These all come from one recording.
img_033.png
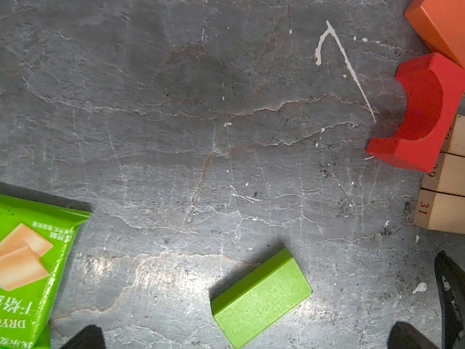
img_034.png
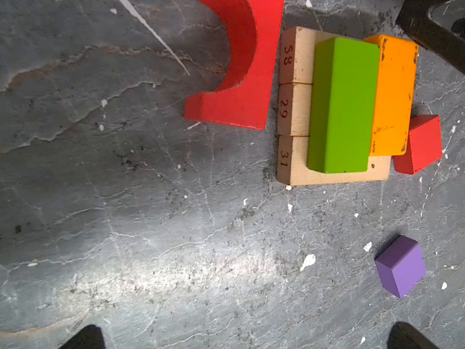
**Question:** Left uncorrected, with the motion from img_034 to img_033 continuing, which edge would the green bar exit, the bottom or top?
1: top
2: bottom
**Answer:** 2

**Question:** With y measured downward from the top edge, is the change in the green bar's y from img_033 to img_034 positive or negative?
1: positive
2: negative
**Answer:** 2

